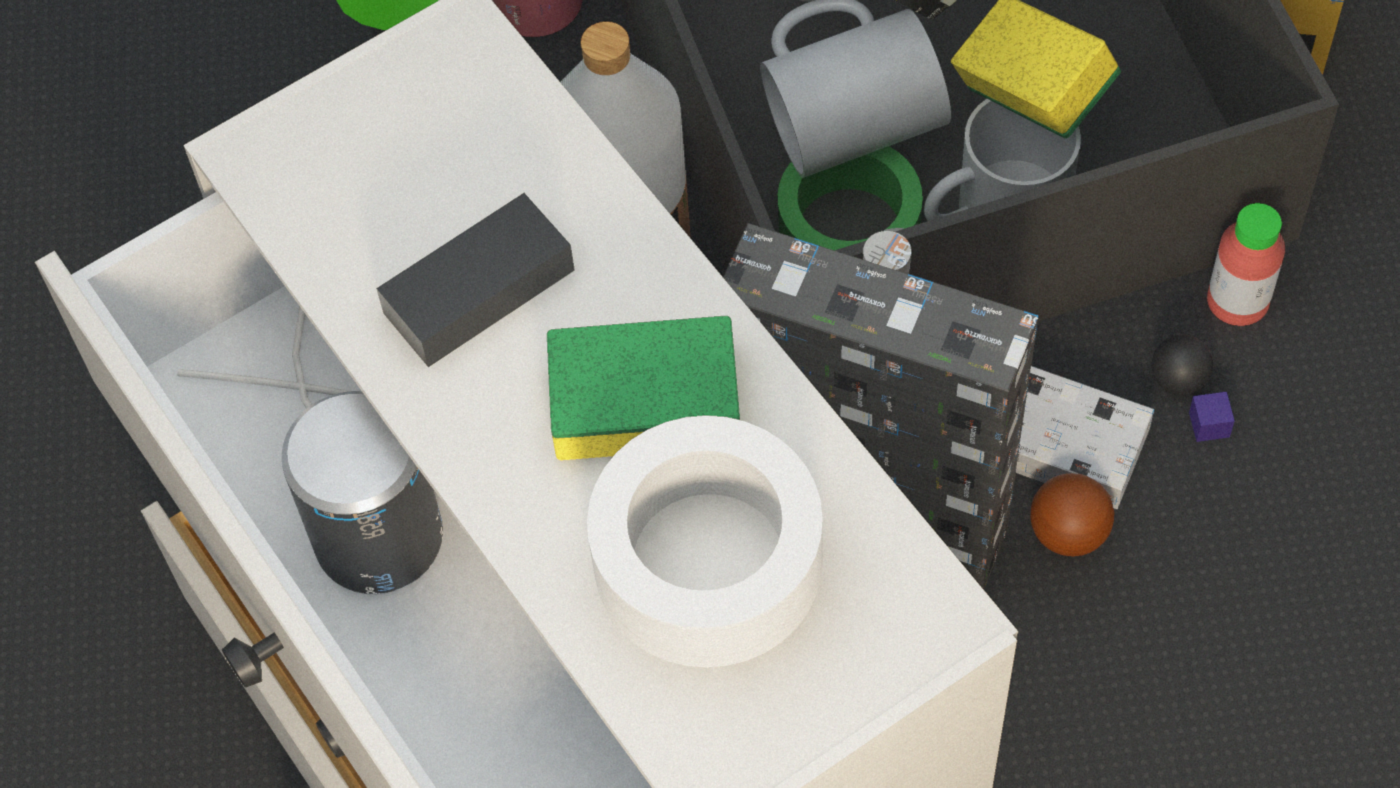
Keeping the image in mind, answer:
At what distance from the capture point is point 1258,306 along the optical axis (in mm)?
1868

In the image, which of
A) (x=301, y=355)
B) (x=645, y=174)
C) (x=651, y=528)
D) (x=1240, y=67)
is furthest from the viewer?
(x=1240, y=67)

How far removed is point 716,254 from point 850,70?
7.18 inches

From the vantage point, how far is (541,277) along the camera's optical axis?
4.551 feet

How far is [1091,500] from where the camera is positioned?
1.764 metres

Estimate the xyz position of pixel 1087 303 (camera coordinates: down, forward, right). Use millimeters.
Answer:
(-65, 1897, 280)

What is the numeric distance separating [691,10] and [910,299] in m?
0.545

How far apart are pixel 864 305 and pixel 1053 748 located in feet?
1.182

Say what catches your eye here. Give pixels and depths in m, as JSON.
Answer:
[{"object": "can", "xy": [360, 496], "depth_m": 1.382}, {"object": "cube", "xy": [1211, 416], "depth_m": 1.826}]

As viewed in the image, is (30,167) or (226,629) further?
(30,167)

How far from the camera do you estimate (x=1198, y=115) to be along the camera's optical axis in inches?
77.70

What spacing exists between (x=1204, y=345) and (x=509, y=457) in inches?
26.36

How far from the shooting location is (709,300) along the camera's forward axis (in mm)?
1393

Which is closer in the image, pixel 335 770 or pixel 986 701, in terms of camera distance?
pixel 986 701

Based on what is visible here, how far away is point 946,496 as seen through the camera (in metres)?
1.682

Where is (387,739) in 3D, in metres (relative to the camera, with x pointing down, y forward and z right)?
(0.170, 1.289, -0.154)

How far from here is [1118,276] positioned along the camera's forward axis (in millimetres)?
1878

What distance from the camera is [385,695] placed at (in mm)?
1446
